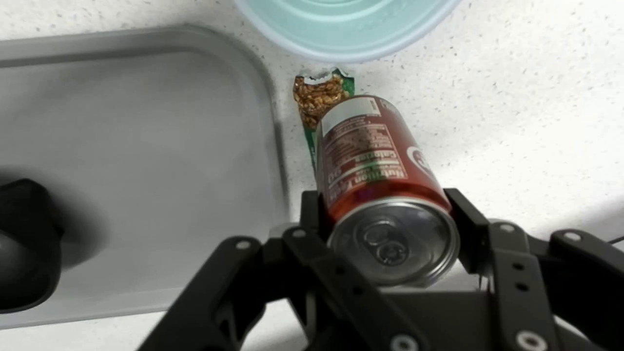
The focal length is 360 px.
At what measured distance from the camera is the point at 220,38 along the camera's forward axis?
8.86 inches

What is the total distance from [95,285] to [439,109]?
1.292 ft

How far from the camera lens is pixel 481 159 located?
331 millimetres

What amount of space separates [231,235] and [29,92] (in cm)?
19.9

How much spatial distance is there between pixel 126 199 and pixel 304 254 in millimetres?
267

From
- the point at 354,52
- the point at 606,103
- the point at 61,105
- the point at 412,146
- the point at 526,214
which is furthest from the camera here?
the point at 526,214

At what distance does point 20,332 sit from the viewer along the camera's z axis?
433 millimetres

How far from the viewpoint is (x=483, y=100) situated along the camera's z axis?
29.2 centimetres

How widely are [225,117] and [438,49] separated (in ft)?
0.55

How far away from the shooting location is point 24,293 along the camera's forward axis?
0.971 ft

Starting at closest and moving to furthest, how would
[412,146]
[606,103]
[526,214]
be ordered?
[412,146] < [606,103] < [526,214]

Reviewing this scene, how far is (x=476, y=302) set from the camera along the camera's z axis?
90mm

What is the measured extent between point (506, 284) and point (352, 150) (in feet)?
0.29

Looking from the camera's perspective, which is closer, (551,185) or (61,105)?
(61,105)

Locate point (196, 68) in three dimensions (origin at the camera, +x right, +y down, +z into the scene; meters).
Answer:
(-0.083, -0.073, 0.250)

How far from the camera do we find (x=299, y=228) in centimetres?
12.5

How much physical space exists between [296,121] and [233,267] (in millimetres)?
195

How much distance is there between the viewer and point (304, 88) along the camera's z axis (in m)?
0.25

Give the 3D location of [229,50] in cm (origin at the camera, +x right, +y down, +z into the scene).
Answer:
(-5.5, -7.8, 22.9)

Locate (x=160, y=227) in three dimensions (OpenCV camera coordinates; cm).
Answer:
(-14.9, 5.4, 34.2)

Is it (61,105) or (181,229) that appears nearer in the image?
(61,105)

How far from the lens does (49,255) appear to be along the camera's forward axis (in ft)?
0.89

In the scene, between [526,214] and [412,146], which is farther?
[526,214]
